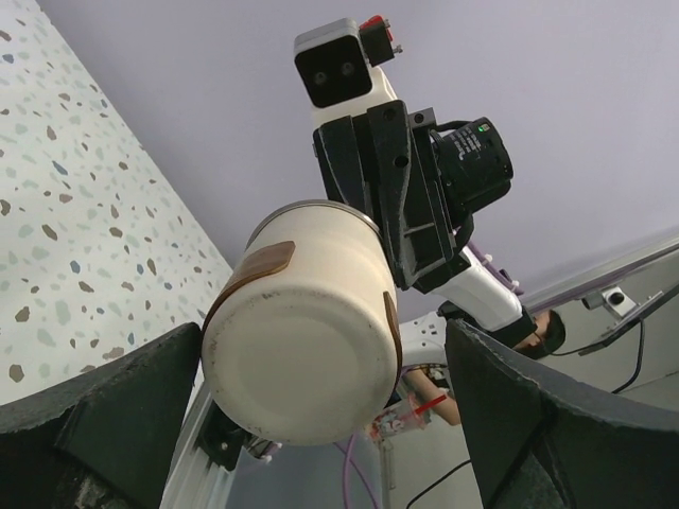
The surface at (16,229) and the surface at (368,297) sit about 452 mm from each other.
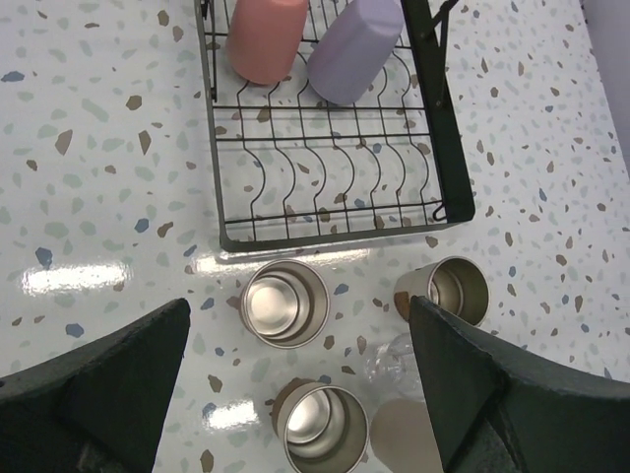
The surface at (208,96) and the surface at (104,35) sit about 150 mm from each other.
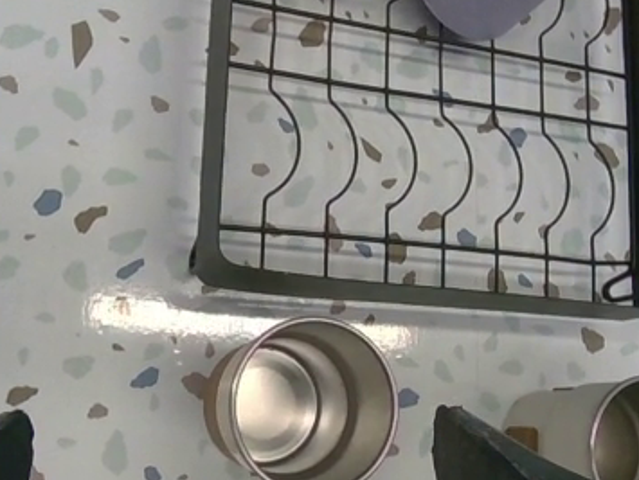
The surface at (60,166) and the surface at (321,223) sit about 146 mm from each other.
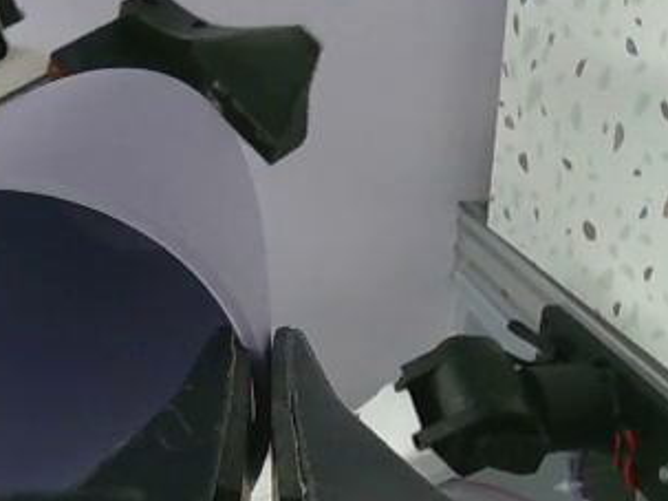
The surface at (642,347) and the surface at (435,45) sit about 346 mm from each other.
